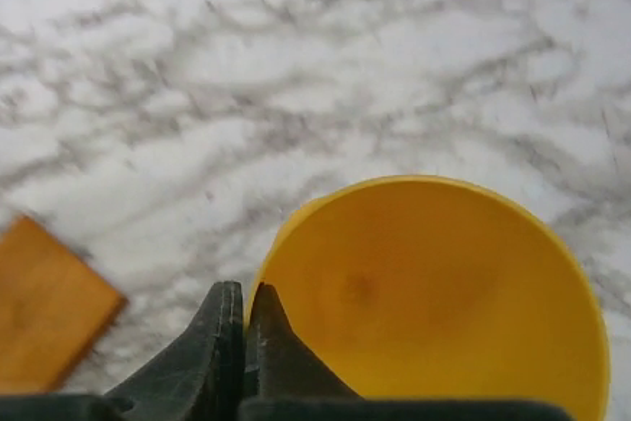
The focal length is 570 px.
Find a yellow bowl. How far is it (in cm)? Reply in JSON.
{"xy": [428, 287], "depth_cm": 18.2}
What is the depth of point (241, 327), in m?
0.111
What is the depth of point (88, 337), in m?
0.408
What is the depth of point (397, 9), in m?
0.491
